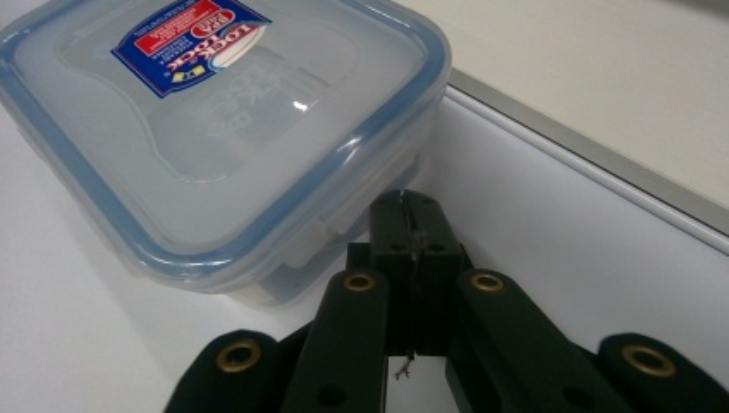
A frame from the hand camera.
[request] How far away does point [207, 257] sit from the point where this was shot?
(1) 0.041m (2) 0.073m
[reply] (2) 0.073m
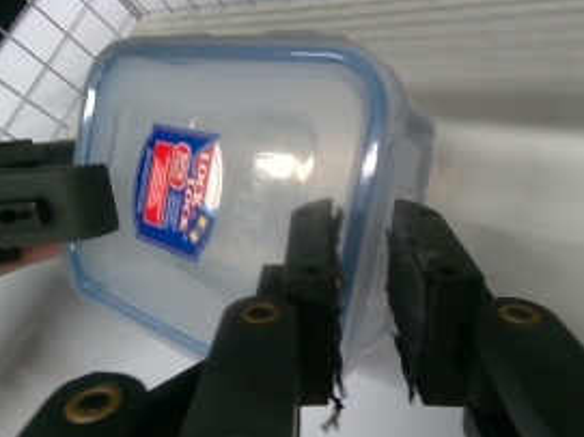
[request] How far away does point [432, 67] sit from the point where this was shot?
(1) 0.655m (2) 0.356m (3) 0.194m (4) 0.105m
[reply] (3) 0.194m
